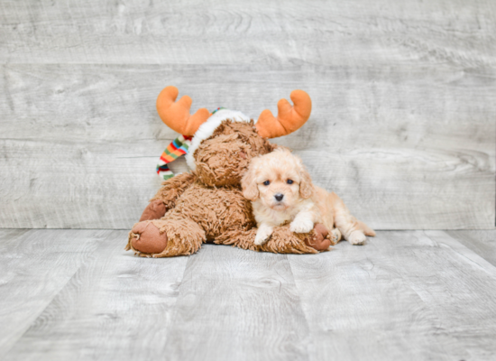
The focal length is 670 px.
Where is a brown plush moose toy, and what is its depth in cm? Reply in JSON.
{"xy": [217, 182], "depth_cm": 138.0}
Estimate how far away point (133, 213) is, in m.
1.52
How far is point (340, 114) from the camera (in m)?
1.51
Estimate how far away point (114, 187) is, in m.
1.51
